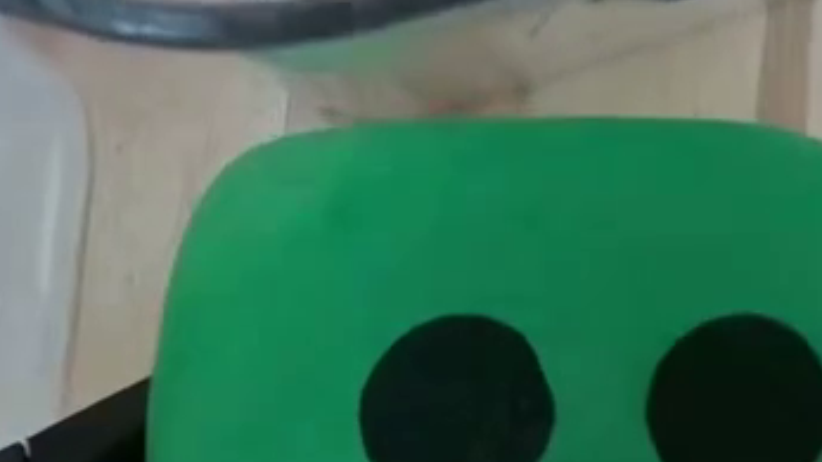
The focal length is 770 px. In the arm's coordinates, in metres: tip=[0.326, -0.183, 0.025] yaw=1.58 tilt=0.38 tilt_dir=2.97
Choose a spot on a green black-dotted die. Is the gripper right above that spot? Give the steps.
Green black-dotted die: at (562, 361)
Where the gripper would land: (542, 383)
Error right in the image ≈ -0.004 m
Error up in the image ≈ 0.008 m
Image right, in the arm's axes = (cos(yaw), sin(yaw)) = (cos(1.58), sin(1.58)) = (-0.009, 1.000)
Image up, in the arm's axes = (-sin(yaw), cos(yaw)) = (-1.000, -0.009)
Move = error right × image right + error up × image up = -0.004 × (-0.009, 1.000) + 0.008 × (-1.000, -0.009) = (-0.008, -0.004) m
Target = tip + move = (0.326, -0.183) + (-0.008, -0.004) = (0.318, -0.187) m
Length of the move = √((-0.008)² + (-0.004)²) = 0.009 m
Lined up (within 0.02 m)? 0.009 < 0.02, so yes
